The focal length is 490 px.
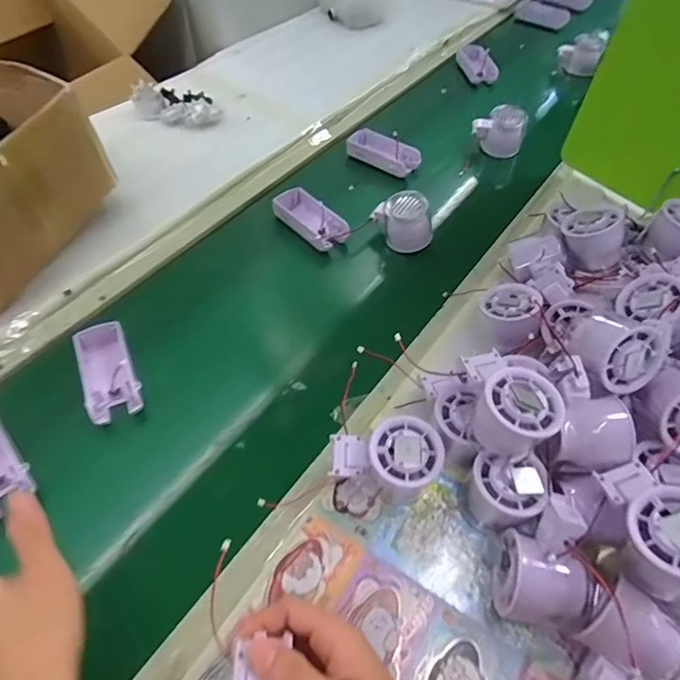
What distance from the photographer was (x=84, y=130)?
562 mm

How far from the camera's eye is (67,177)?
0.562 meters

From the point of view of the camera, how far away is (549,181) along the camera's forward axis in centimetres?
72.4

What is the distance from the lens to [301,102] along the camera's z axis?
2.731 ft

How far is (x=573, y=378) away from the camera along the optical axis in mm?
397

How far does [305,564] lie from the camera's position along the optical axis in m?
0.384

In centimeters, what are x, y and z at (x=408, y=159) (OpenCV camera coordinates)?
(10.1, -26.7, 72.7)

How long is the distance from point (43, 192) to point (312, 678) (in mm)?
537

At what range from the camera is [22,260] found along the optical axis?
54.6cm

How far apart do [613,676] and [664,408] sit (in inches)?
7.79

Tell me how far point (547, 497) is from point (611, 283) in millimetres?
238

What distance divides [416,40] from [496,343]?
0.794 meters

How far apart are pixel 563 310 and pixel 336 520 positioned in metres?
0.286

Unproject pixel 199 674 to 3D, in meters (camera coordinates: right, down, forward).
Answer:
(-0.096, 0.230, 0.339)

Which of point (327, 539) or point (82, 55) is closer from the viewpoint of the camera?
point (327, 539)

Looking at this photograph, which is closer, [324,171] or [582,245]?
[582,245]

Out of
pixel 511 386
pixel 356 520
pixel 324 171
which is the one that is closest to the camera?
pixel 511 386

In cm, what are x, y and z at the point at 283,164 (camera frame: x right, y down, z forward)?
(-8.2, -25.6, 71.8)

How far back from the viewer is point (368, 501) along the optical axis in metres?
0.415

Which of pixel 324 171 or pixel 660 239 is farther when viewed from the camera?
pixel 324 171

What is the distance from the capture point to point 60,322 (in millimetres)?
536

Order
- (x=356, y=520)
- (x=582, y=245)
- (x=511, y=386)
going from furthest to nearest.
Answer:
(x=582, y=245) > (x=356, y=520) > (x=511, y=386)

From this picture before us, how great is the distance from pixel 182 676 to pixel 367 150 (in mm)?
660
